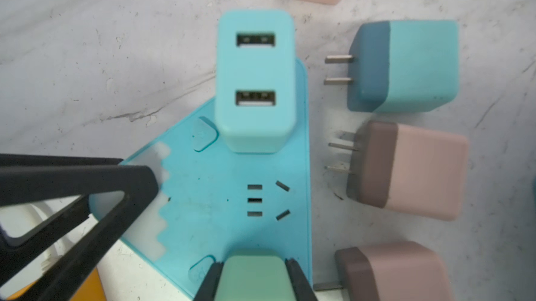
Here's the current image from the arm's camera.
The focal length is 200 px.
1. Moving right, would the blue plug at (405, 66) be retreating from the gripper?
Yes
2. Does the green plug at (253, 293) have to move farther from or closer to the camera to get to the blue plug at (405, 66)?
Farther
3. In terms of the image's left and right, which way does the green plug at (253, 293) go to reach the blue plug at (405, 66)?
Right
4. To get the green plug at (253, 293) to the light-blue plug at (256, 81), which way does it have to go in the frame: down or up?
Up
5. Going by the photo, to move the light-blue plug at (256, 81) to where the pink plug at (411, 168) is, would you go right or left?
Right
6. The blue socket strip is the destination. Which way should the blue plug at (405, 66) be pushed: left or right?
Left
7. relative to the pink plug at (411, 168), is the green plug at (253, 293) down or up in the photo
Down
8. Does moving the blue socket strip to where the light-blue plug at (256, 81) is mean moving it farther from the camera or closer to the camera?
Closer
